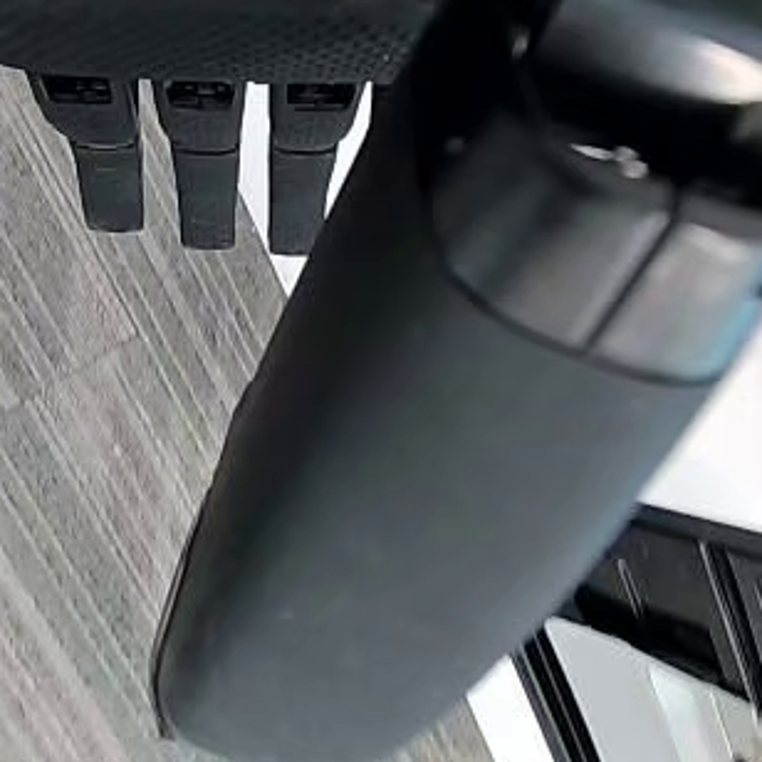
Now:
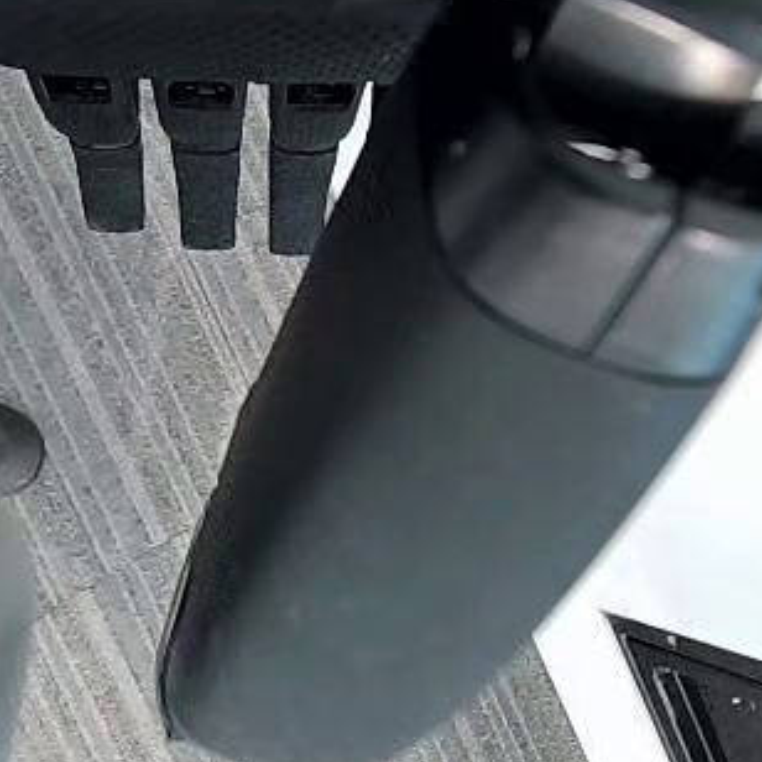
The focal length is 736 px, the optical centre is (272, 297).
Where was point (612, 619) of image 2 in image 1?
hidden
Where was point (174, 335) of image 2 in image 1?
[16, 202]
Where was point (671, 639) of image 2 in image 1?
hidden
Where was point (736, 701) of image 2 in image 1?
hidden
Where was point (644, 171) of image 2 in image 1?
on the gripper
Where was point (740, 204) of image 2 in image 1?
on the gripper
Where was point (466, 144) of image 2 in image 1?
on the gripper
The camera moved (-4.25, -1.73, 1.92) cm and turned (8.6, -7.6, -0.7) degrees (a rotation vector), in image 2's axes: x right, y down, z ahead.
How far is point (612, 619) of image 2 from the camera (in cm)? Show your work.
Match in image 1: hidden, so can't triangulate
Depth by eye ≈ 57.7 cm
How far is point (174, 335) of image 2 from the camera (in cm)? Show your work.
Match in image 1: (16, 202)
Lens distortion: small
Corrected for the turn = (16, 202) rotated by (-8.6, 7.6, 0.7) degrees = (123, 312)
Shift in x = 123 − 174 = -51 px
Pixels from centre = 123 − 272 = -149 px
Depth = (focal length × move right − pixels from centre × move ahead) / shift = (736 × (-4.25) − (-149) × 1.92) / (-51) = (-3128 − (-286.08)) / (-51) = -2841.92 / (-51) = 55.7 cm
